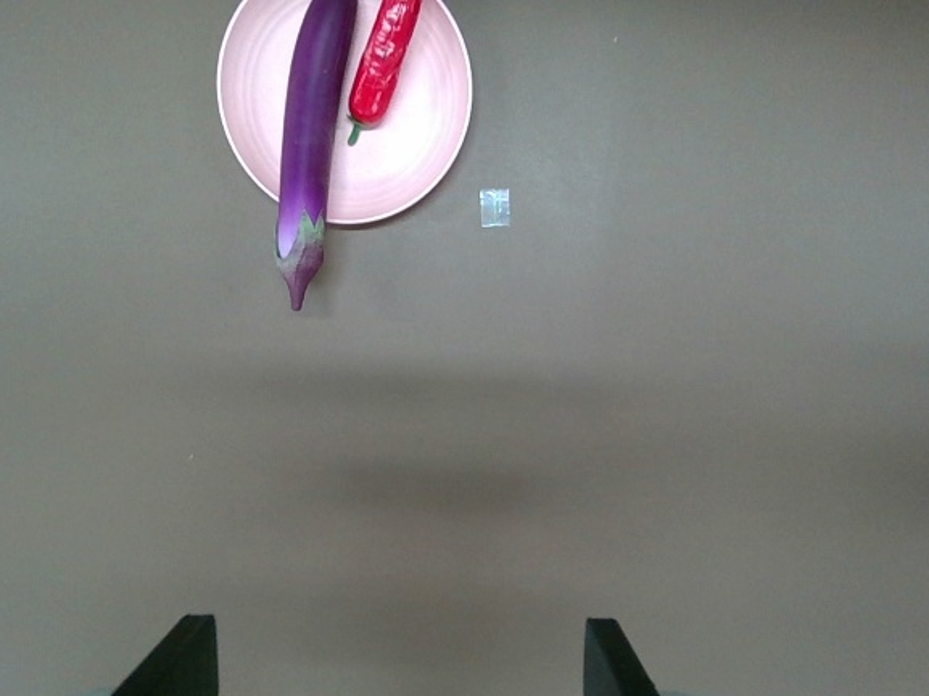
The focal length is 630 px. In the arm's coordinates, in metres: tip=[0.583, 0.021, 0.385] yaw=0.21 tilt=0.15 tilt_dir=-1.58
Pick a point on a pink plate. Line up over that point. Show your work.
Pink plate: pixel (438, 97)
Spot straight below the gripper: (445, 361)
Gap right in the image: about -0.001 m
Gap up in the image: about 0.214 m
Image right, in the arm's axes = (cos(yaw), sin(yaw)) = (cos(0.21), sin(0.21)) = (0.978, 0.208)
Image up, in the arm's axes = (-sin(yaw), cos(yaw)) = (-0.208, 0.978)
Move = gap right * image right + gap up * image up = -0.001 * (0.978, 0.208) + 0.214 * (-0.208, 0.978) = (-0.045, 0.209) m
New position = tip + move = (0.583, 0.021) + (-0.045, 0.209) = (0.538, 0.230) m
Distance to move = sqrt((-0.045)^2 + 0.209^2) = 0.214 m
Lined up to begin with (within 0.02 m)? 0.214 >= 0.02, so no
